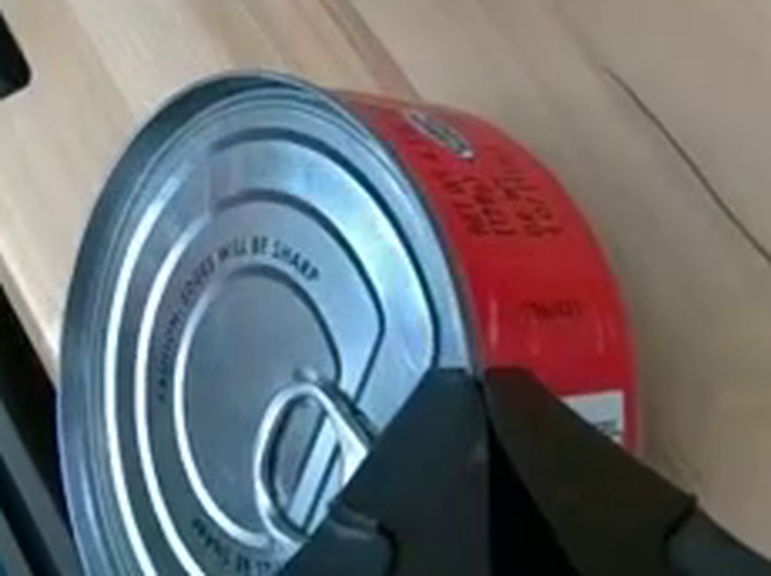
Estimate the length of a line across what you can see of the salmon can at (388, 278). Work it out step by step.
True size: about 7.9 cm
Endpoints: (62, 425), (566, 198)
Size in pixels = sqrt((566 - 62)^2 + (425 - 198)^2) = 553 px
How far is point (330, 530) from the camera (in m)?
0.072
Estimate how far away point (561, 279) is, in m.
0.132
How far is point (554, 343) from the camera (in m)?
0.127
